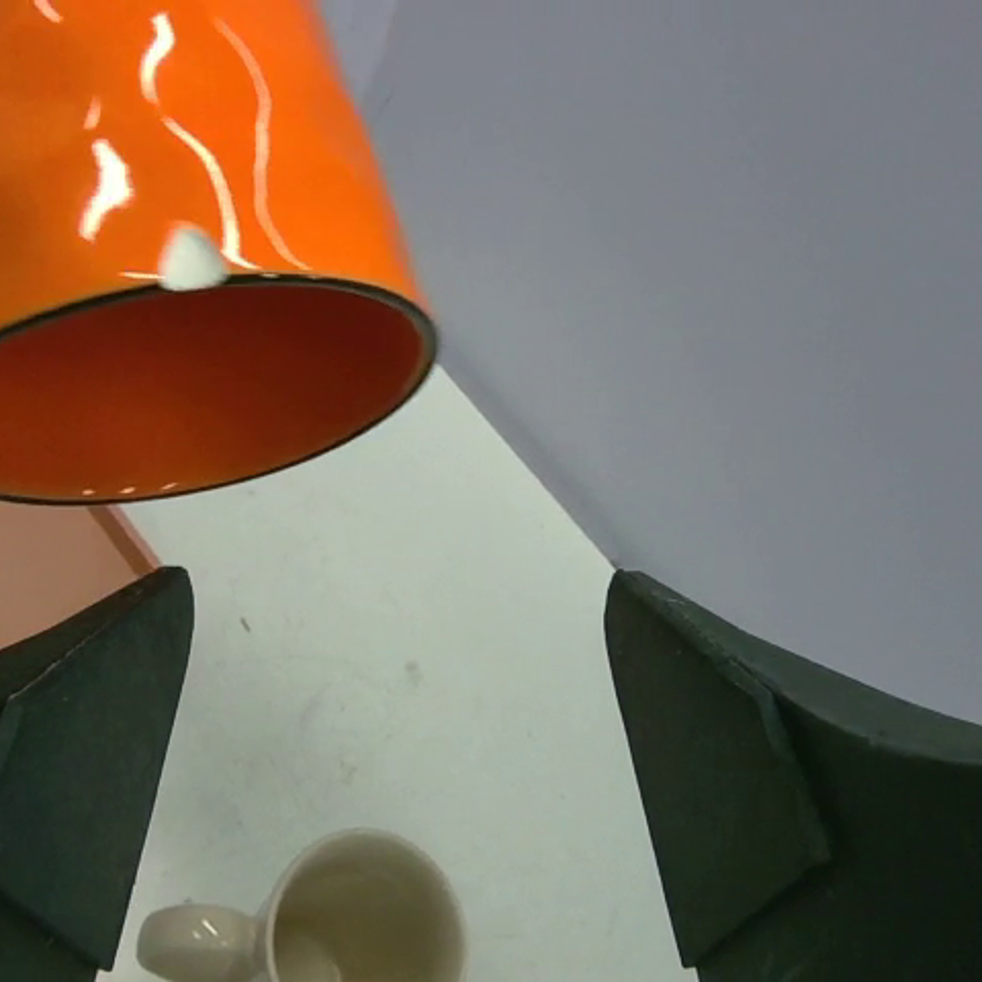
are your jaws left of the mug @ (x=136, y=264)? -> no
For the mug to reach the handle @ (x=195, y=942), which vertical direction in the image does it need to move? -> down
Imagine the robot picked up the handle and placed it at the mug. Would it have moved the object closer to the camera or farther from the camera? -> closer
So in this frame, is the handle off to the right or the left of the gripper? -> left
